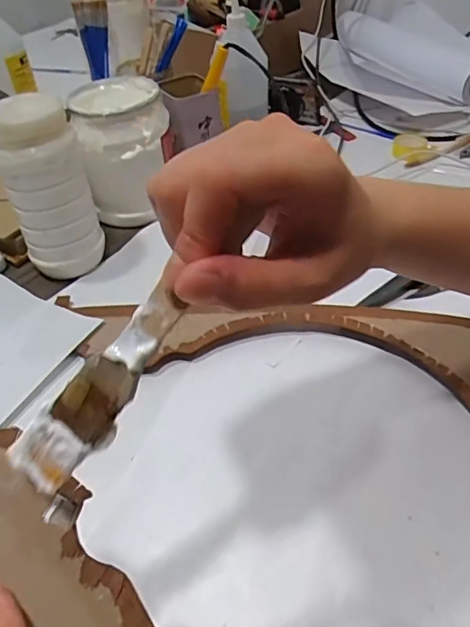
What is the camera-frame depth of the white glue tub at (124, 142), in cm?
62.5
